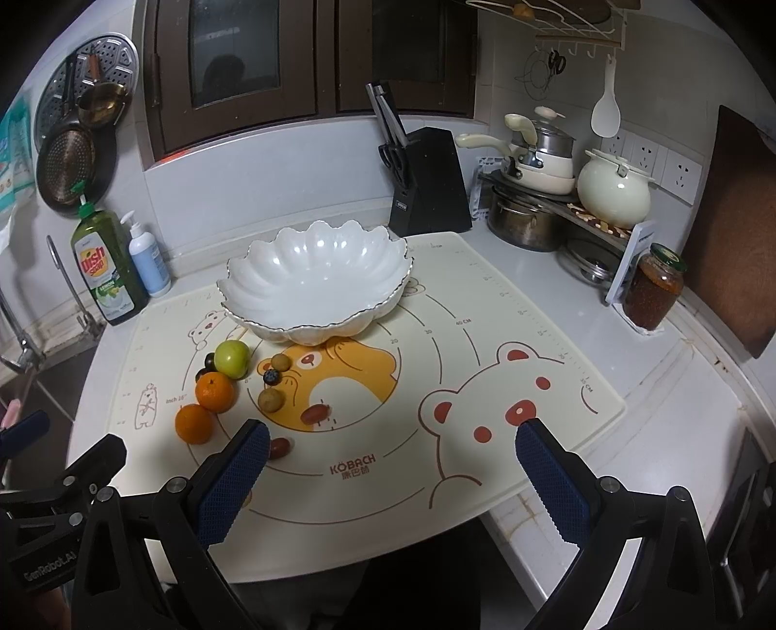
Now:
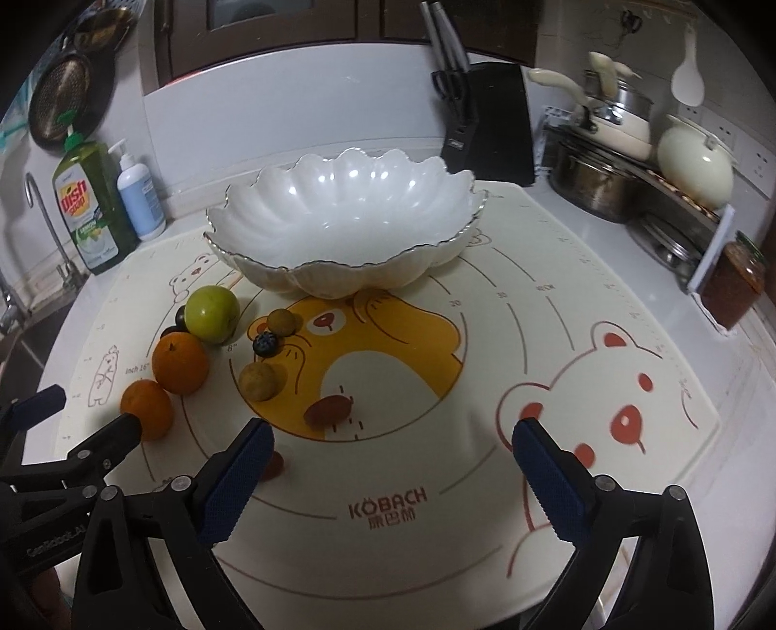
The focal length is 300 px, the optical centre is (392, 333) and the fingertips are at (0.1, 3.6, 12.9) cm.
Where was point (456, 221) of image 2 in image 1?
[394, 281]
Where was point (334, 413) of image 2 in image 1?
[318, 415]
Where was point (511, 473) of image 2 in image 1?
[428, 444]
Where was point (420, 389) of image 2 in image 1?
[370, 398]
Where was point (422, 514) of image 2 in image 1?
[373, 469]
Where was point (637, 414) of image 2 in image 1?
[531, 406]
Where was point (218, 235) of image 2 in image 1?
[230, 304]
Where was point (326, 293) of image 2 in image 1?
[308, 342]
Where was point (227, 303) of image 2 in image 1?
[244, 351]
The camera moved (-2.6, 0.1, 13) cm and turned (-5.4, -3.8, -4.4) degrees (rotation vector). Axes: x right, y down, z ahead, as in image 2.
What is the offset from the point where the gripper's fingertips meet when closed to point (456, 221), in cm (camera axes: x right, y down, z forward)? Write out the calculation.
Same point in image 1: (394, 281)
Lens distortion: too large to triangulate
Estimated depth ~ 28.6 cm
Right of the camera ~ 6.6 cm
Down from the camera ~ -11.5 cm
From the fingertips = (right, down, depth) - fingertips = (6.6, -11.5, 28.6) - (0.1, 3.6, 12.9) = (6.5, -15.1, 15.7) cm
If I closed now, would that point be between the fingertips? no
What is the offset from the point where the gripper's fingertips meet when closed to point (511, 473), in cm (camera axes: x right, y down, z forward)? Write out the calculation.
Same point in image 1: (428, 444)
Lens distortion: too large to triangulate
Estimated depth ~ 16.1 cm
Right of the camera ~ 7.4 cm
Down from the camera ~ 8.7 cm
From the fingertips = (right, down, depth) - fingertips = (7.4, 8.7, 16.1) - (0.1, 3.6, 12.9) = (7.3, 5.1, 3.2) cm
If I closed now, would that point be between the fingertips? no
